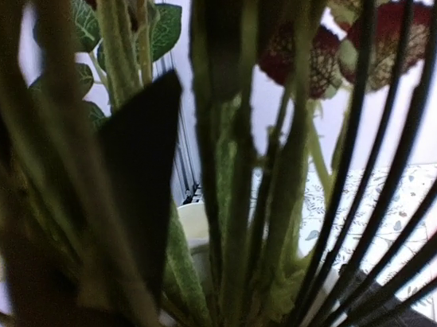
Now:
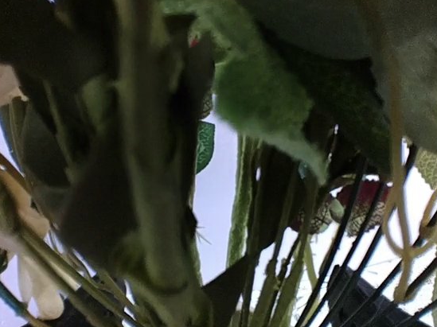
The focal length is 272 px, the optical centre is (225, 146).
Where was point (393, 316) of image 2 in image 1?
on the gripper
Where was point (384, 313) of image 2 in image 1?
on the gripper
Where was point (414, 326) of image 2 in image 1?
on the gripper
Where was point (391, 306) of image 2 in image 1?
on the gripper
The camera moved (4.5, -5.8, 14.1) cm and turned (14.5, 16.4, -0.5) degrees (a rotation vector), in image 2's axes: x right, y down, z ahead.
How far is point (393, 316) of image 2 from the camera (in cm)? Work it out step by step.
Match in image 1: it moves with the camera, so can't triangulate
Depth by eye ≈ 5.5 cm
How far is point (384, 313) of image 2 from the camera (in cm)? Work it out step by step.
Match in image 1: it moves with the camera, so can't triangulate
Depth by eye ≈ 5.7 cm
